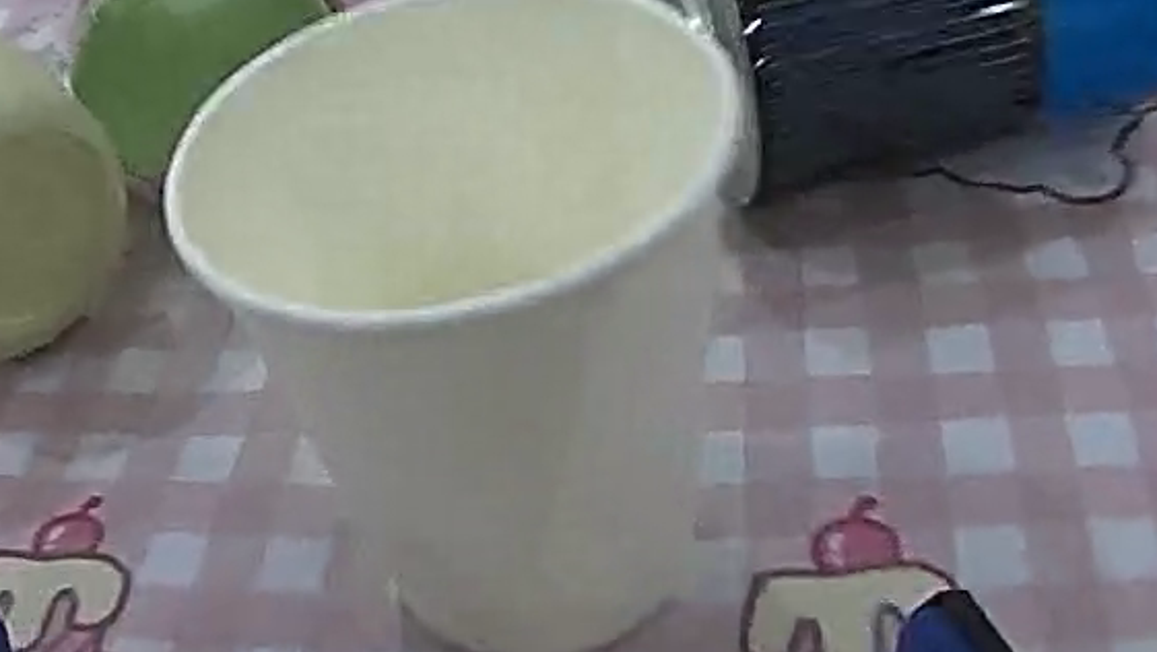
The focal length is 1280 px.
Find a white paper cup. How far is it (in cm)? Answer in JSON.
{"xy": [456, 221], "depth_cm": 18.8}
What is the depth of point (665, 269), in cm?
14.3
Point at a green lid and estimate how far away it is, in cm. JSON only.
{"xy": [194, 7], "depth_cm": 28.3}
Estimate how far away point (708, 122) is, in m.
0.155
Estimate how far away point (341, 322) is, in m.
0.140
